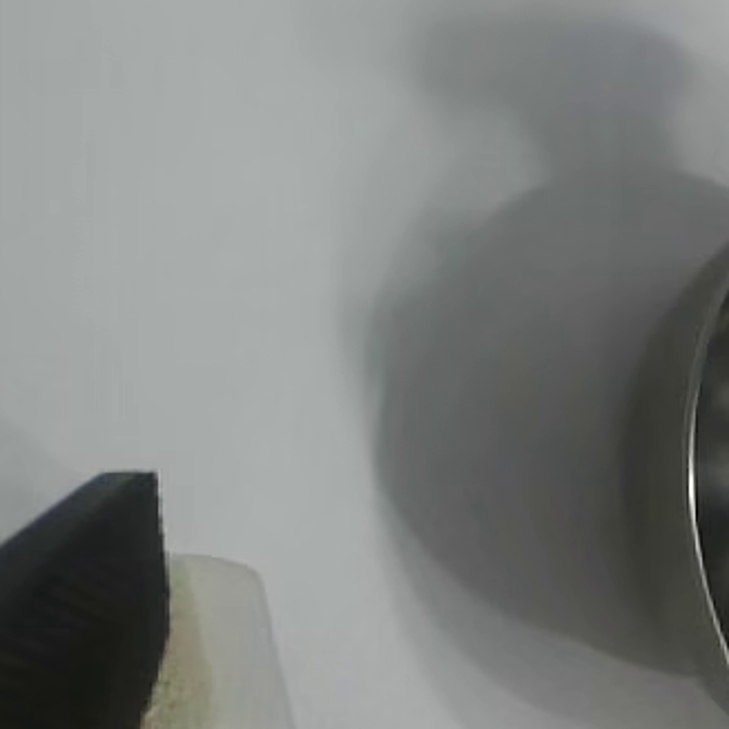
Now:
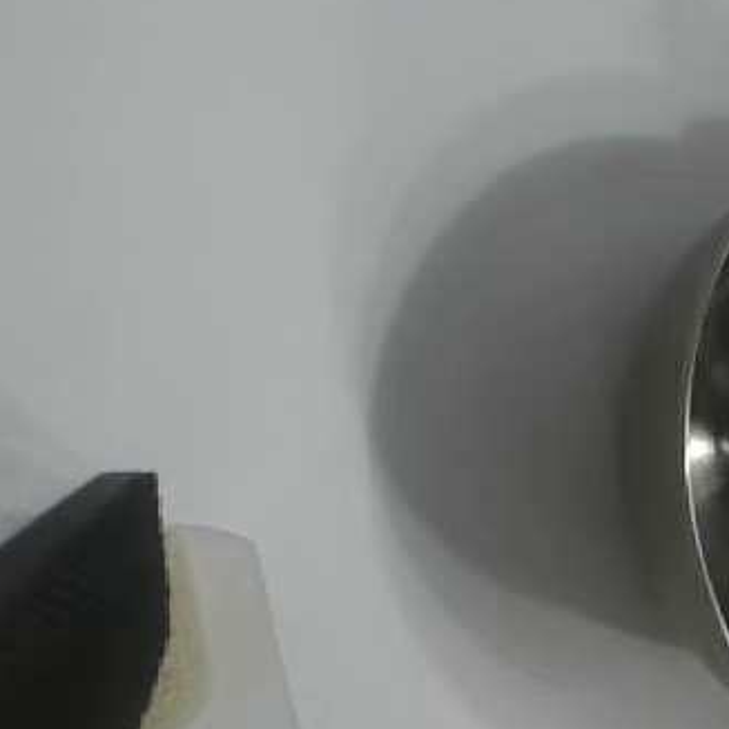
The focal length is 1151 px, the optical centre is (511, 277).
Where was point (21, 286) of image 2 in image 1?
[26, 310]
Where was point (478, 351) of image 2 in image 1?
[481, 377]
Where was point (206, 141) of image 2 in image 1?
[212, 167]
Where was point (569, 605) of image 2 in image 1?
[573, 634]
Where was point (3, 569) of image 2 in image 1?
on the gripper
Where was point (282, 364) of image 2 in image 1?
[286, 390]
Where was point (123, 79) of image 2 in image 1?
[131, 105]
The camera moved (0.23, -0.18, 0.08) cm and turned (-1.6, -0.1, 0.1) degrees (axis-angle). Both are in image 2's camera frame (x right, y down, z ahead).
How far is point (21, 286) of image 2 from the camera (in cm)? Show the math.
In image 1: (26, 310)
Lens distortion: small
With the camera's turn undone = (26, 310) rotated by (1.6, 0.1, -0.1) degrees = (29, 279)
Shift in x = 29 - 21 = 8 px, too small to triangulate
Depth by eye: about 33.1 cm
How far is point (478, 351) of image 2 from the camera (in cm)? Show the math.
In image 1: (481, 377)
Lens distortion: small
With the camera's turn undone = (481, 377) rotated by (1.6, 0.1, -0.1) degrees = (483, 345)
Shift in y = 345 - 351 = -6 px, too small to triangulate
Depth by eye: about 39.4 cm
